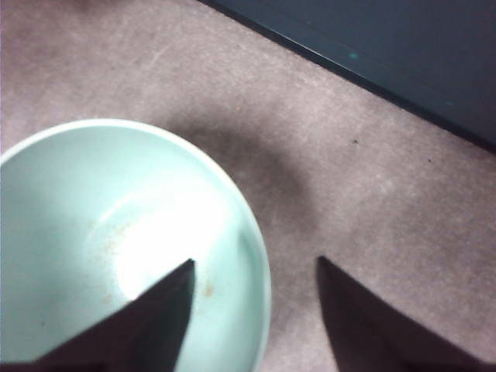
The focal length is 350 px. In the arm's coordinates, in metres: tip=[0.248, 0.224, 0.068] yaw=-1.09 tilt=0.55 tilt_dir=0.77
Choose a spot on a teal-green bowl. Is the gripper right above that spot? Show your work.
Teal-green bowl: at (93, 232)
Where the gripper would land: (258, 268)
Gap right in the image ≈ -0.086 m
Gap up in the image ≈ 0.012 m
Image right, in the arm's axes = (cos(yaw), sin(yaw)) = (cos(-1.09), sin(-1.09)) = (0.462, -0.887)
Image up, in the arm's axes = (-sin(yaw), cos(yaw)) = (0.887, 0.462)
Move = gap right × image right + gap up × image up = -0.086 × (0.462, -0.887) + 0.012 × (0.887, 0.462) = (-0.029, 0.082) m
Target = tip + move = (0.248, 0.224) + (-0.029, 0.082) = (0.219, 0.306) m
Distance to move = √((-0.029)² + 0.082²) = 0.087 m
Lined up (within 0.02 m)? 0.087 ≥ 0.02, so no
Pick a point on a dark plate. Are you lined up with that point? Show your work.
Dark plate: at (388, 46)
Where the gripper would land: (258, 268)
Gap right in the image ≈ 0.056 m
Gap up in the image ≈ 0.101 m
Image right, in the arm's axes = (cos(yaw), sin(yaw)) = (cos(-1.09), sin(-1.09)) = (0.462, -0.887)
Image up, in the arm's axes = (-sin(yaw), cos(yaw)) = (0.887, 0.462)
Move = gap right × image right + gap up × image up = 0.056 × (0.462, -0.887) + 0.101 × (0.887, 0.462) = (0.115, -0.003) m
Target = tip + move = (0.248, 0.224) + (0.115, -0.003) = (0.363, 0.221) m
Distance to move = √(0.115² + (-0.003)²) = 0.115 m
Lined up (within 0.02 m)? 0.115 ≥ 0.02, so no
